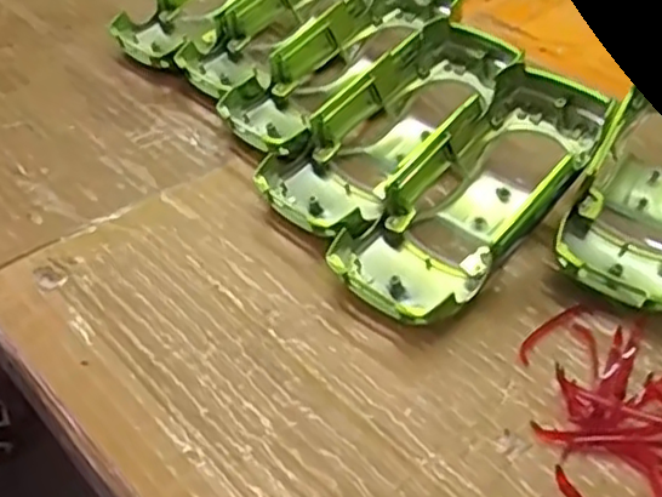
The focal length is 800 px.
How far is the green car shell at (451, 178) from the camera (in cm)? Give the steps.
Edge pixels: (366, 303), (585, 86)
Real size ≈ 12.5 cm
Apparent size = √((585 - 366)² + (303 - 86)²) = 308 px
Distance = focal length · real size / apparent size = 800 · 12.5 / 308 = 32.5 cm
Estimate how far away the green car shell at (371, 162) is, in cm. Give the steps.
Edge pixels: (289, 221), (494, 37)
Real size ≈ 12.2 cm
Apparent size = √((494 - 289)² + (221 - 37)²) = 275 px
Distance = focal length · real size / apparent size = 800 · 12.2 / 275 = 35.5 cm
